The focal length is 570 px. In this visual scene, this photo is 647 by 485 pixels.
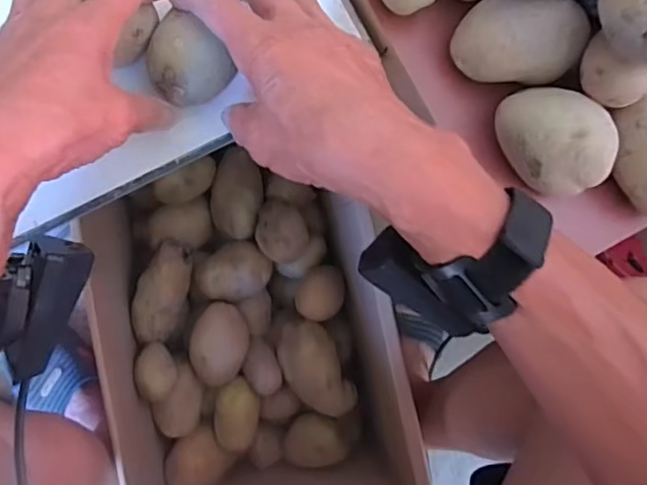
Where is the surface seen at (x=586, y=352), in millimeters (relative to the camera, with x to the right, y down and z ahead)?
(115, 47, 272)

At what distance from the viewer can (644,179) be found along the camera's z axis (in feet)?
1.222

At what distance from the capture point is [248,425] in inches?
25.87

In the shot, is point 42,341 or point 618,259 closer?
point 42,341

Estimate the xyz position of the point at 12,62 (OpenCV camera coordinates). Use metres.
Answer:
(-0.151, -0.087, 0.254)

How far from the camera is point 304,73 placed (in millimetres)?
279

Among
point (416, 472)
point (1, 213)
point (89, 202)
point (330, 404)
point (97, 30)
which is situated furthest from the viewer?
point (330, 404)

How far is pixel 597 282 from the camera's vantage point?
27.3cm

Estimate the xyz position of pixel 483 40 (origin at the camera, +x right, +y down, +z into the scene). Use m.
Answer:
(0.101, -0.130, 0.358)

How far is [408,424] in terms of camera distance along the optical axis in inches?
22.07

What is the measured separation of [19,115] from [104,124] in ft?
0.140

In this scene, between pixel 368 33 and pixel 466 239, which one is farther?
pixel 368 33

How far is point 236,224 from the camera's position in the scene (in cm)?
65.3

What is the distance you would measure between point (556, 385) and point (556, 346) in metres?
0.022

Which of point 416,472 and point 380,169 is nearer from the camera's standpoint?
point 380,169

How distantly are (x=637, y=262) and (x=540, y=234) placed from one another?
0.576 metres

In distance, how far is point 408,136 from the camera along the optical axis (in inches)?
10.69

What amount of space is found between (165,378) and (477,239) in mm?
448

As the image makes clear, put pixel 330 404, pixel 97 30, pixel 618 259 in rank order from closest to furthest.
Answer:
pixel 97 30 → pixel 330 404 → pixel 618 259

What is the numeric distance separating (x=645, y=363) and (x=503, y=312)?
5.9 cm

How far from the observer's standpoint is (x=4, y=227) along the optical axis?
24.3 cm

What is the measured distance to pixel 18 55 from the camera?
0.843 ft

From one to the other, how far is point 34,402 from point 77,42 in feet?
1.834
